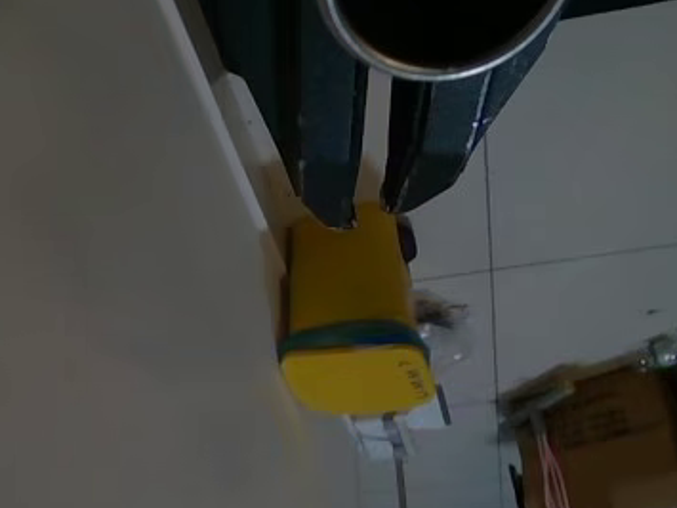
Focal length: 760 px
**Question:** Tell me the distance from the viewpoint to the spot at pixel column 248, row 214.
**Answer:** About 106.0 centimeters.

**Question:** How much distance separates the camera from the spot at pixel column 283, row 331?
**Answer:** About 113.0 centimeters.

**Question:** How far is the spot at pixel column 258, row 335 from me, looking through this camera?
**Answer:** About 101.0 centimeters.

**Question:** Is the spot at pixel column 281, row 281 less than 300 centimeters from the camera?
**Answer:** Yep.

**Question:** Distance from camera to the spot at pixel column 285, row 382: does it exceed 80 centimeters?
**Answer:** Yep.

